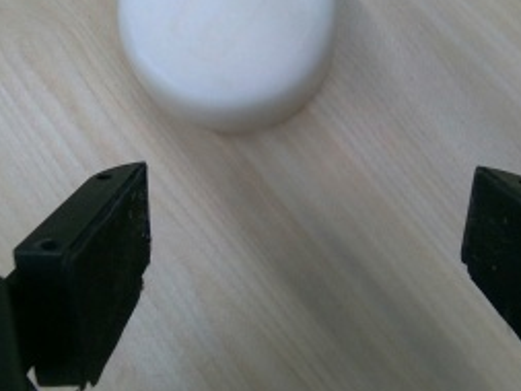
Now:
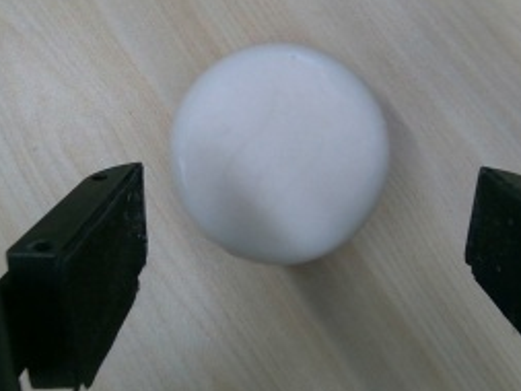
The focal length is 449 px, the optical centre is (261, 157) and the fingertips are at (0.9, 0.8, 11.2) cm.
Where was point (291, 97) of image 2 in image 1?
out of view
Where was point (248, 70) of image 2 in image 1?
out of view
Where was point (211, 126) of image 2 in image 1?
out of view
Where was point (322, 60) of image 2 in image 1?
out of view
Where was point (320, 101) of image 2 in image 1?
out of view
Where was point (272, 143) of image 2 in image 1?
out of view
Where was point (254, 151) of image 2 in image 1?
[201, 1]
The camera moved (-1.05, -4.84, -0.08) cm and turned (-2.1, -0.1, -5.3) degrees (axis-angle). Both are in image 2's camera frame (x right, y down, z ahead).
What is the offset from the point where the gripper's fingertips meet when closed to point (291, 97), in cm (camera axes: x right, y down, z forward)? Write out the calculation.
In image 1: out of view, so can't triangulate
Estimated depth ≈ 12.6 cm
Right of the camera = (x - centre x) × depth / focal length = (291 - 261) × 12.6 / 449 = 0.8 cm
Down from the camera = (y - centre y) × depth / focal length = (97 - 157) × 12.6 / 449 = -1.7 cm
Offset = (right, down, depth) - fingertips = (0.8, -1.7, 12.6) - (0.9, 0.8, 11.2) = (-0.1, -2.5, 1.4) cm
Between the fingers? no
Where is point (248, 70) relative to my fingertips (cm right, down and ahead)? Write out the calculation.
In image 1: out of view, so can't triangulate
Estimated depth ≈ 12.8 cm
Right of the camera = (x - centre x) × depth / focal length = (248 - 261) × 12.8 / 449 = -0.4 cm
Down from the camera = (y - centre y) × depth / focal length = (70 - 157) × 12.8 / 449 = -2.5 cm
Offset = (right, down, depth) - fingertips = (-0.4, -2.5, 12.8) - (0.9, 0.8, 11.2) = (-1.3, -3.3, 1.6) cm
Between the fingers? no
